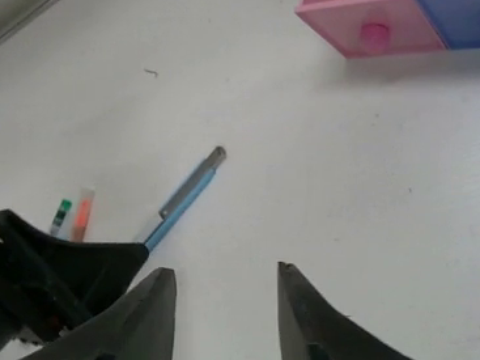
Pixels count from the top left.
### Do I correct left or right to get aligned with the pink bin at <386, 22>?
right

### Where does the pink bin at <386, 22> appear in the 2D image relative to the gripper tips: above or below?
above

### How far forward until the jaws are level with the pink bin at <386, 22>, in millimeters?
206 millimeters

